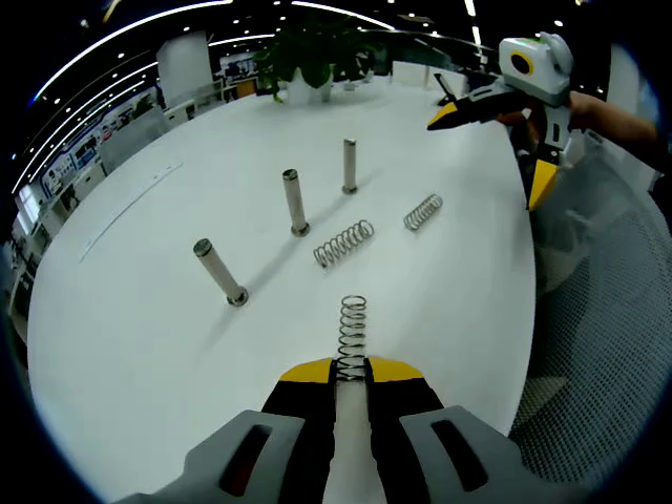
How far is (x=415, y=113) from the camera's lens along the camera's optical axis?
486 mm

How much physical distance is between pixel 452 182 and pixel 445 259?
13.9cm

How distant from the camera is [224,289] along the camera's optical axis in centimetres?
13.4

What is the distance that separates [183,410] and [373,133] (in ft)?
1.48

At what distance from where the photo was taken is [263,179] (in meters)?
0.26

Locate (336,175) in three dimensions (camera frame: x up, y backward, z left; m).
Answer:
(0.097, -0.259, 0.011)

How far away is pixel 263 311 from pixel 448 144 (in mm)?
407

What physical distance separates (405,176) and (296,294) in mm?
196

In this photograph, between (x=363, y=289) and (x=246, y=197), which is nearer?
(x=363, y=289)

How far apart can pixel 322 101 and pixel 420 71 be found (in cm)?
88.6

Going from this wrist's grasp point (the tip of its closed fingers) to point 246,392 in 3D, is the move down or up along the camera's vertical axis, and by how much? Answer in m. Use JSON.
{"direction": "down", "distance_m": 0.026}

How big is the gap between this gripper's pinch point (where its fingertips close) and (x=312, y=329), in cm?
3.7

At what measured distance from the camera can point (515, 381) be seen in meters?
0.10

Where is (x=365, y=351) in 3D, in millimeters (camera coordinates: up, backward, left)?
(-60, -130, -13)

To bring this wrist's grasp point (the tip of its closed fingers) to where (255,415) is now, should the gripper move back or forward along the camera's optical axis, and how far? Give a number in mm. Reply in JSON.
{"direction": "back", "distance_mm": 62}

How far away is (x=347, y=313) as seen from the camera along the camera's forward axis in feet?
0.48

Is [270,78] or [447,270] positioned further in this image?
[270,78]

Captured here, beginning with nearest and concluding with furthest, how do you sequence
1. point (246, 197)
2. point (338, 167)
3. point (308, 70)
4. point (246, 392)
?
1. point (246, 392)
2. point (246, 197)
3. point (338, 167)
4. point (308, 70)

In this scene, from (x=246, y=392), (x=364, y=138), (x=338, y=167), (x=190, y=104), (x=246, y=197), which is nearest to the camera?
(x=246, y=392)

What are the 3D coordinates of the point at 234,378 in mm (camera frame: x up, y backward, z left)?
(-79, -115, 71)

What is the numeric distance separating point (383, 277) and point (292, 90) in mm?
630

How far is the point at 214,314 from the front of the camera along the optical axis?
14.4 centimetres

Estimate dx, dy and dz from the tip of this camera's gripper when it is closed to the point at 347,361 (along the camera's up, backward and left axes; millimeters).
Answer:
(-6, -10, 3)

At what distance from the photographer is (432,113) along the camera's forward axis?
50.8 centimetres

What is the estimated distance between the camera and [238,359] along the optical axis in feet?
0.41

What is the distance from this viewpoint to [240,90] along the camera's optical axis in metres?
2.74

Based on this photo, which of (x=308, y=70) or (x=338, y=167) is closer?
(x=338, y=167)
